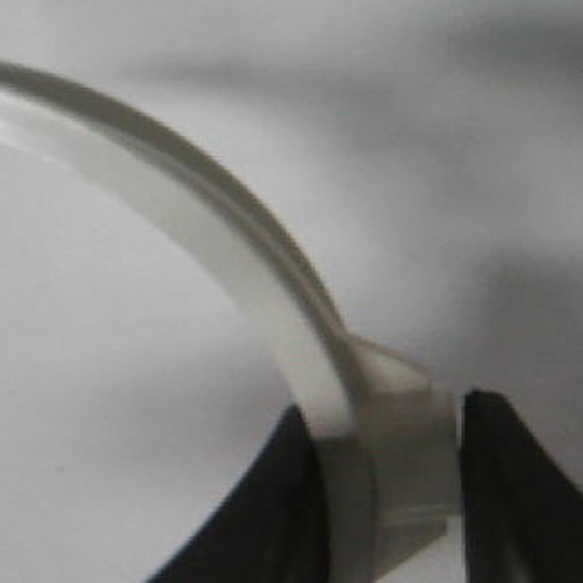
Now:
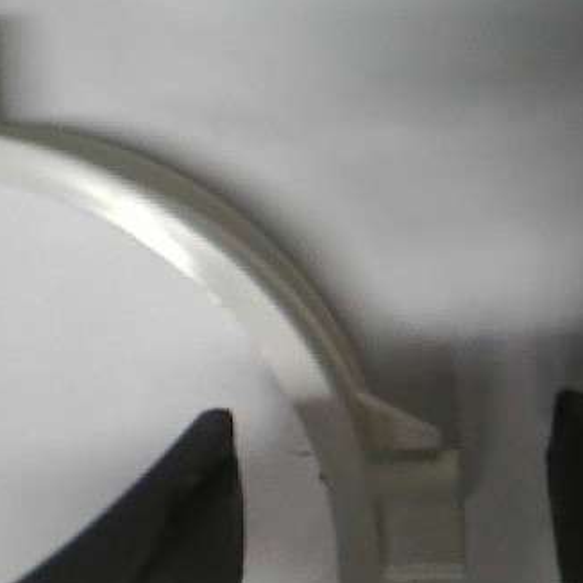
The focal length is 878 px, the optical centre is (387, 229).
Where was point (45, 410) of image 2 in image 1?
out of view
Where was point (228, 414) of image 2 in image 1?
on the gripper
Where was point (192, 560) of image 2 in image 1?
on the gripper
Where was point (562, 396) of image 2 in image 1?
on the gripper
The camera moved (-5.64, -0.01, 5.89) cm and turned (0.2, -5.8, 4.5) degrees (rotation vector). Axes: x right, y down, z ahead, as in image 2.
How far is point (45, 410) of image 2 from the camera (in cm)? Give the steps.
In image 1: out of view, so can't triangulate
Depth by eye ~ 14.0 cm
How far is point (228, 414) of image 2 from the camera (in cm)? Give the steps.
In image 1: it moves with the camera, so can't triangulate
Depth by eye ~ 11.2 cm
